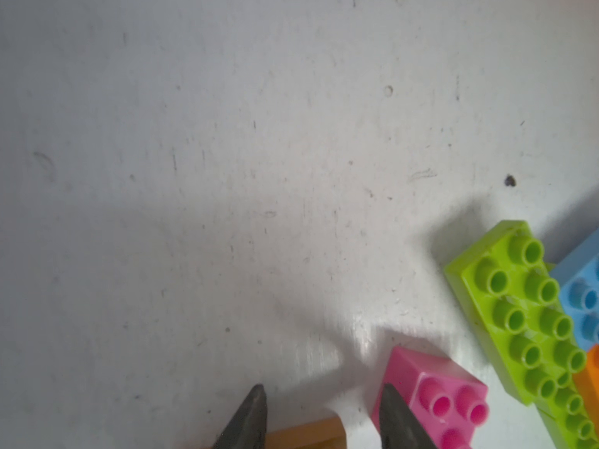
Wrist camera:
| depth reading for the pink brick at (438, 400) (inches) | 3 |
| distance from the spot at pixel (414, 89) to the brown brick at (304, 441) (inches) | 5 |
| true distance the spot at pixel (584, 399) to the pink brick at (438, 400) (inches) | 3 |
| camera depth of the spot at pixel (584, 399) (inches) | 4 |
